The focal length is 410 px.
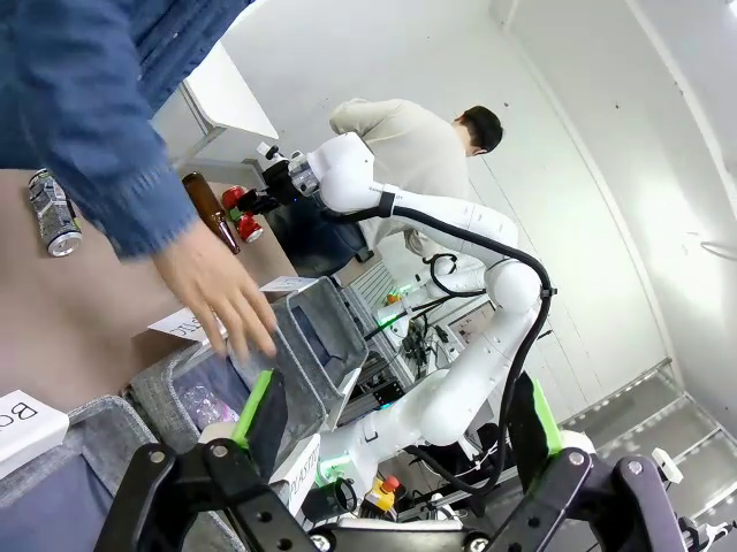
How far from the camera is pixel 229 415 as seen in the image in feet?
2.039

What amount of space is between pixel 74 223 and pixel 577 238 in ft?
12.526

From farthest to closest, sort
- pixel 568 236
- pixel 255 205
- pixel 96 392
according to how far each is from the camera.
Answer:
pixel 568 236 → pixel 255 205 → pixel 96 392

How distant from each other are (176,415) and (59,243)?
0.970ft

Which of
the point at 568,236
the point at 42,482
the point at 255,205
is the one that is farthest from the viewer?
the point at 568,236

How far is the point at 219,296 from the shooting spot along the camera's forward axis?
465 mm

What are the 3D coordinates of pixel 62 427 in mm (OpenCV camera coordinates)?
(-284, 117, 287)

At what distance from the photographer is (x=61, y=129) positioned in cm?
28.3

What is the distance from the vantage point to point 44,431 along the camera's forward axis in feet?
0.866

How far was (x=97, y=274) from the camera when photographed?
0.537 metres

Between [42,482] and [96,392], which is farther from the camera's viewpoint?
[96,392]

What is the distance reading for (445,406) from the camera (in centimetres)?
77.4

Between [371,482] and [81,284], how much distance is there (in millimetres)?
694

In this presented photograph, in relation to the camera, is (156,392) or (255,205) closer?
(156,392)

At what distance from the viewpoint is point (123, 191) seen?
0.349 metres

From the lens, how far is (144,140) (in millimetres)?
350

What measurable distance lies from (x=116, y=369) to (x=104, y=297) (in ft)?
0.403

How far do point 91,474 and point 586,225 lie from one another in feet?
12.924

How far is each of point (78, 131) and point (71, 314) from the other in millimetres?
275

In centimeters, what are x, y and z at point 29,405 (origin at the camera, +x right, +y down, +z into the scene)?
(-32.6, 10.1, 28.3)

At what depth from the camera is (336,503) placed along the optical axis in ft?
2.379

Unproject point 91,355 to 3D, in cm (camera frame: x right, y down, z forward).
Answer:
(-37.4, 7.6, 45.3)
